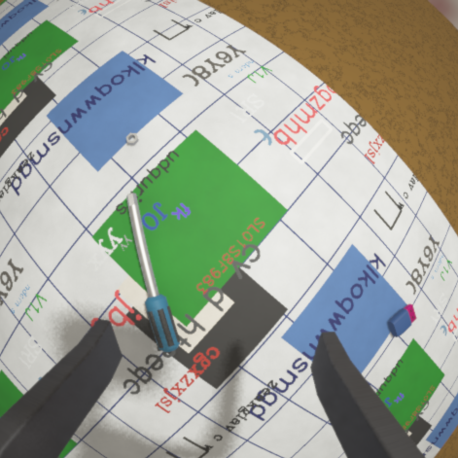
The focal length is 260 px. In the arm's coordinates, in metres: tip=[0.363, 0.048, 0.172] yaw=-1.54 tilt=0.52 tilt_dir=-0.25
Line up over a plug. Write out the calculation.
Plug: pixel (402, 320)
Where the gripper would land: (205, 308)
Gap right in the image: about 0.192 m
Gap up in the image: about -0.020 m
Image right, in the arm's axes = (cos(yaw), sin(yaw)) = (cos(-1.54), sin(-1.54)) = (0.031, -1.000)
Image up, in the arm's axes = (-sin(yaw), cos(yaw)) = (1.000, 0.031)
Move = gap right * image right + gap up * image up = 0.192 * (0.031, -1.000) + (-0.020) * (1.000, 0.031) = (-0.014, -0.193) m
Target = tip + move = (0.363, 0.048) + (-0.014, -0.193) = (0.349, -0.145) m
Distance to move = sqrt((-0.014)^2 + (-0.193)^2) = 0.194 m
Lined up before moving (within 0.02 m)? 0.194 >= 0.02, so no
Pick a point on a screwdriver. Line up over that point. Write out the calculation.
Screwdriver: pixel (155, 300)
Where the gripper would land: (205, 308)
Gap right in the image: about -0.038 m
Gap up in the image: about 0.007 m
Image right, in the arm's axes = (cos(yaw), sin(yaw)) = (cos(-1.54), sin(-1.54)) = (0.031, -1.000)
Image up, in the arm's axes = (-sin(yaw), cos(yaw)) = (1.000, 0.031)
Move = gap right * image right + gap up * image up = -0.038 * (0.031, -1.000) + 0.007 * (1.000, 0.031) = (0.006, 0.038) m
Target = tip + move = (0.363, 0.048) + (0.006, 0.038) = (0.369, 0.086) m
Distance to move = sqrt(0.006^2 + 0.038^2) = 0.038 m
Lined up before moving (within 0.02 m)? 0.038 >= 0.02, so no
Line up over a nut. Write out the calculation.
Nut: pixel (130, 136)
Where the gripper would land: (205, 308)
Gap right in the image: about -0.074 m
Gap up in the image: about 0.142 m
Image right, in the arm's axes = (cos(yaw), sin(yaw)) = (cos(-1.54), sin(-1.54)) = (0.031, -1.000)
Image up, in the arm's axes = (-sin(yaw), cos(yaw)) = (1.000, 0.031)
Move = gap right * image right + gap up * image up = -0.074 * (0.031, -1.000) + 0.142 * (1.000, 0.031) = (0.140, 0.078) m
Target = tip + move = (0.363, 0.048) + (0.140, 0.078) = (0.503, 0.126) m
Distance to move = sqrt(0.140^2 + 0.078^2) = 0.160 m
Lined up before moving (within 0.02 m)? 0.160 >= 0.02, so no
